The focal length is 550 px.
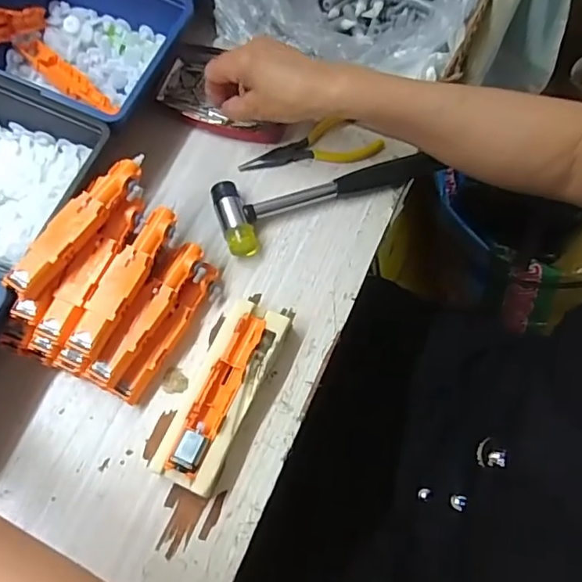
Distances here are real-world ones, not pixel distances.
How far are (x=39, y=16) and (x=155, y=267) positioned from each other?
0.921ft

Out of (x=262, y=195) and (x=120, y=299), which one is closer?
(x=120, y=299)

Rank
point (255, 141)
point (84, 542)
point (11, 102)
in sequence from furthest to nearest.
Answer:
point (255, 141) → point (11, 102) → point (84, 542)

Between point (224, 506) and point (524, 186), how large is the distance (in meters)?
0.330

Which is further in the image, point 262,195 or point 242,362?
point 262,195

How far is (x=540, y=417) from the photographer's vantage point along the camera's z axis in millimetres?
309

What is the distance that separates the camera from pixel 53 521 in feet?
1.249

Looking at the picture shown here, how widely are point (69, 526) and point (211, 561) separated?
0.102 m

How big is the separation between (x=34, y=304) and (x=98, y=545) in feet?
0.562

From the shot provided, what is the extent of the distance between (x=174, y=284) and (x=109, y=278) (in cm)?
4.8

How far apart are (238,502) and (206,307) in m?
0.148

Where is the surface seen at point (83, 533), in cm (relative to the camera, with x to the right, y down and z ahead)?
(-14.3, 16.7, 37.7)

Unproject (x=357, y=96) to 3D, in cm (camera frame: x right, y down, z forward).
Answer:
(5.0, -14.5, 40.8)

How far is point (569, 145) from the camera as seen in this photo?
1.275 ft

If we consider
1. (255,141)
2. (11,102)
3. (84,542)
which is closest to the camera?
(84,542)

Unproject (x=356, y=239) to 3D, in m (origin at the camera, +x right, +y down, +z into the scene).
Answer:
(0.056, -0.044, 0.465)

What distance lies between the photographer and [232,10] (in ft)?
1.613

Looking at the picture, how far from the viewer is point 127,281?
38.4 cm

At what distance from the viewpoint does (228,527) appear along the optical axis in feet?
1.245

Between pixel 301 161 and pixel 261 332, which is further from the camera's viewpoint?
pixel 301 161

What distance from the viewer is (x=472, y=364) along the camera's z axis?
19.49 inches

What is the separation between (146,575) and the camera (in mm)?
369

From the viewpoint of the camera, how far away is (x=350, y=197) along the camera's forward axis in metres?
0.472
